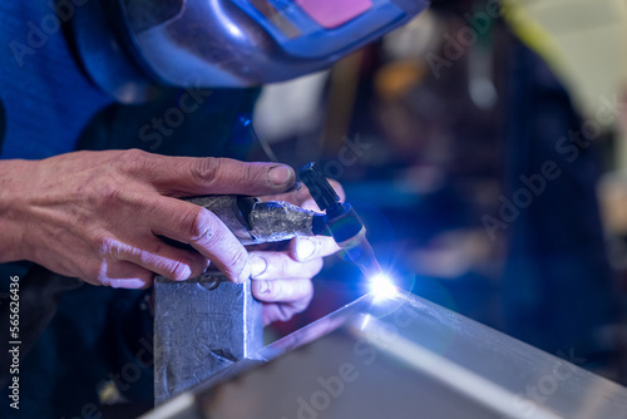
How long do you think the torch nozzle at x=341, y=221 is? (Unit: mm)
75 millimetres
What's the grasp width for the torch nozzle at x=341, y=221? (Unit: mm)
18 millimetres
Report the depth value at the torch nozzle at x=341, y=221. (Unit: mm)
391 millimetres
